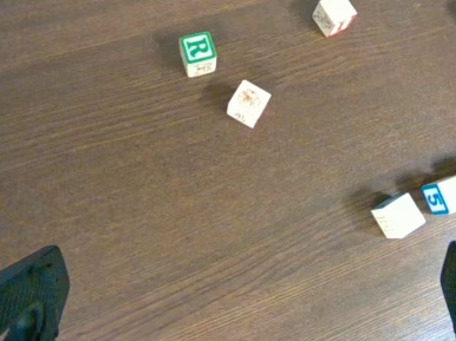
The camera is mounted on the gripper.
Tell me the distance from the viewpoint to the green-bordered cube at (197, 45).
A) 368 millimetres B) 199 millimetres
A
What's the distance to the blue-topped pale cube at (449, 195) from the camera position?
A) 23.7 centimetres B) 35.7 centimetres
B
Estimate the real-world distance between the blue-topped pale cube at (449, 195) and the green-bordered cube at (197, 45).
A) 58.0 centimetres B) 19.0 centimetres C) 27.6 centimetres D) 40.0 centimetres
C
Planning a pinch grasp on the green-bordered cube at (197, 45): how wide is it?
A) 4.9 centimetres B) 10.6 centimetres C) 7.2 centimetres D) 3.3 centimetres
D
